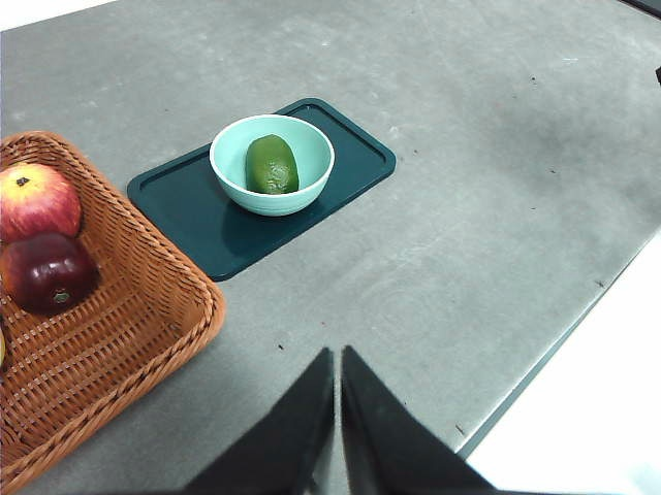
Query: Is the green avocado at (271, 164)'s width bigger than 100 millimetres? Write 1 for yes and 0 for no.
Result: 0
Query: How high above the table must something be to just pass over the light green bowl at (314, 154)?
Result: 56 millimetres
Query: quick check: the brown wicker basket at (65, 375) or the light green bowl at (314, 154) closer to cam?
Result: the brown wicker basket
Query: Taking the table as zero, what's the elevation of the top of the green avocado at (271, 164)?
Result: 53 millimetres
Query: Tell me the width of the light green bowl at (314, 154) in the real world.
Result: 119 millimetres
